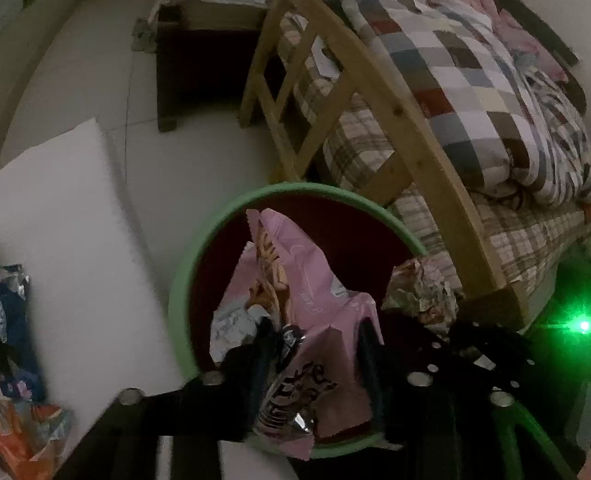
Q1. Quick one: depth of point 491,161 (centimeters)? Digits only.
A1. 33.9

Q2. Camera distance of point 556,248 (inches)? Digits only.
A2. 23.5

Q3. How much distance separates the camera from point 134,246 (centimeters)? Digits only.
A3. 22.2

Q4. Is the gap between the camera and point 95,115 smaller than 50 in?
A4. Yes

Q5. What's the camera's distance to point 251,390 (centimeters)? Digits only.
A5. 7.5

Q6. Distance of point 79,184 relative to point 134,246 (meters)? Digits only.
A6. 0.099

